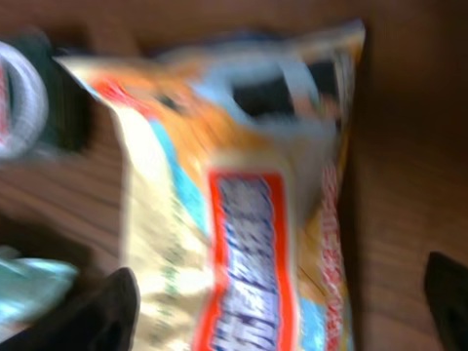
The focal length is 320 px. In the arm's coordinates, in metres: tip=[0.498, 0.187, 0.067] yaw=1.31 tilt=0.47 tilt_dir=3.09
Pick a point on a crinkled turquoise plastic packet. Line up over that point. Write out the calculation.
Crinkled turquoise plastic packet: pixel (15, 288)
Going straight down, the gripper lands at: (278, 267)
Error right in the image ~ -0.137 m
Error up in the image ~ -0.022 m
Image right, in the arm's axes = (cos(yaw), sin(yaw)) = (cos(1.31), sin(1.31)) = (0.258, 0.966)
Image up, in the arm's axes = (-sin(yaw), cos(yaw)) = (-0.966, 0.258)
Move = error right * image right + error up * image up = -0.137 * (0.258, 0.966) + (-0.022) * (-0.966, 0.258) = (-0.014, -0.138) m
Goal = tip + move = (0.498, 0.187) + (-0.014, -0.138) = (0.484, 0.049) m
Length of the move = sqrt((-0.014)**2 + (-0.138)**2) = 0.139 m
Lined up already (within 0.02 m)? 0.139 >= 0.02, so no
